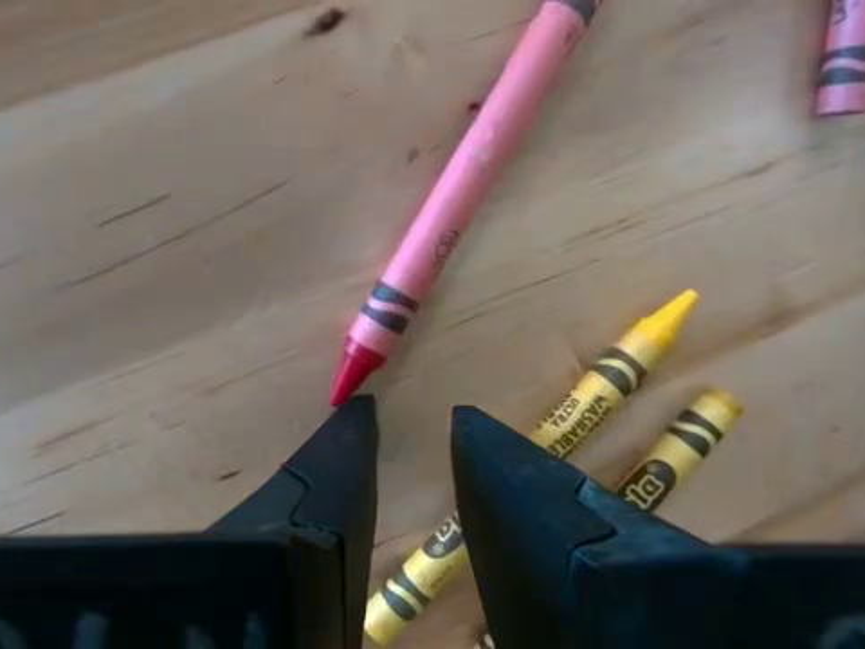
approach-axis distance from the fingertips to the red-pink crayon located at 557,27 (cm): 1.4
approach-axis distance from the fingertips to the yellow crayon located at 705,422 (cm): 0.7
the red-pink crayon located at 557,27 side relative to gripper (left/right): right
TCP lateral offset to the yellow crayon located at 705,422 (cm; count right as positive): 5.7
